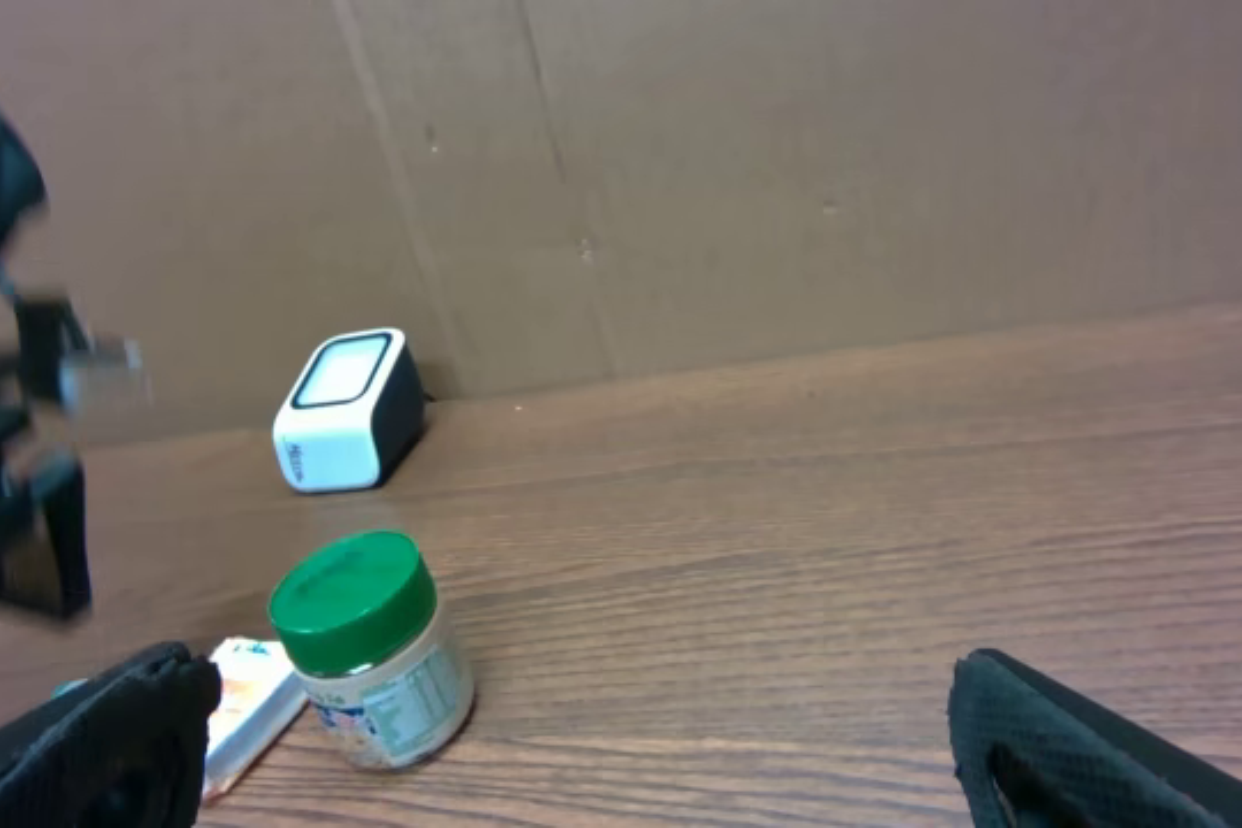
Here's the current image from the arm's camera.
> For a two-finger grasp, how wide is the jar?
Somewhere near 0.061 meters.
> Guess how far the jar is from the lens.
I'd say 0.291 meters.
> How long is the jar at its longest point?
I'd say 0.101 meters.
